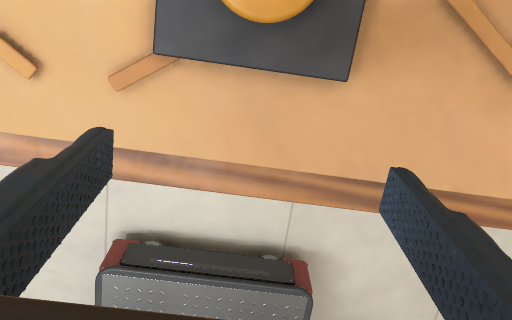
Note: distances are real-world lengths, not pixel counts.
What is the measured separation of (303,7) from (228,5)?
0.04 meters

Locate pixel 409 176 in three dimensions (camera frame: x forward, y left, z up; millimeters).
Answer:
(196, -68, -7)

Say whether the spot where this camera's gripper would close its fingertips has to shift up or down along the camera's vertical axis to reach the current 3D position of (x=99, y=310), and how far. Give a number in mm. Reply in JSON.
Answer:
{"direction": "down", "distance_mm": 20}

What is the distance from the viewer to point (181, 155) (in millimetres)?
329

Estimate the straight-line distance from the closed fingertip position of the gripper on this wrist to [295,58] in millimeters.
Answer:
109

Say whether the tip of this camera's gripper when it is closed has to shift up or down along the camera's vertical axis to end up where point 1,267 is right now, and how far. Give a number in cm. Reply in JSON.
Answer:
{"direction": "down", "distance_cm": 2.2}

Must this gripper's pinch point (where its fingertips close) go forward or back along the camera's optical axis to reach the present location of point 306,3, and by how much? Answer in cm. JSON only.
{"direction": "forward", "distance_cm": 4.0}

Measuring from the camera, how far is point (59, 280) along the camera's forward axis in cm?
128.0

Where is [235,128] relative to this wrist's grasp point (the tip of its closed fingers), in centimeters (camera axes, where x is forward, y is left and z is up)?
(11.3, 1.3, 2.8)

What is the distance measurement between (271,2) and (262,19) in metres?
0.01

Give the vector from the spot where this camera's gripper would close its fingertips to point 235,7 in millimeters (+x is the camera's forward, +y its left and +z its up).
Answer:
(40, 9, 92)

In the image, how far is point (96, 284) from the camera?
1060 mm

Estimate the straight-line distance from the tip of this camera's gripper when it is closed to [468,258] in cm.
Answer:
10.3

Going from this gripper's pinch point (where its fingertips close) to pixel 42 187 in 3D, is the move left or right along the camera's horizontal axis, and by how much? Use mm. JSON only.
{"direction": "left", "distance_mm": 64}

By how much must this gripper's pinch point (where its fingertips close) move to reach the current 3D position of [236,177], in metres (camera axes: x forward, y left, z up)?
(0.136, 0.013, -0.008)

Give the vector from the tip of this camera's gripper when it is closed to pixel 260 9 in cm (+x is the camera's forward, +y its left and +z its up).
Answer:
(4.0, -0.5, 9.1)

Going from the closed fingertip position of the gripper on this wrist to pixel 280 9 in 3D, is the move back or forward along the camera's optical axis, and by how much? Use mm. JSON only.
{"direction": "forward", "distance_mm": 40}

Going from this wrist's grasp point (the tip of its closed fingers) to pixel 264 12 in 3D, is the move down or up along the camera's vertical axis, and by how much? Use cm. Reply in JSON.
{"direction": "up", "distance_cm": 8.9}

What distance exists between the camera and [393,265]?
1273mm
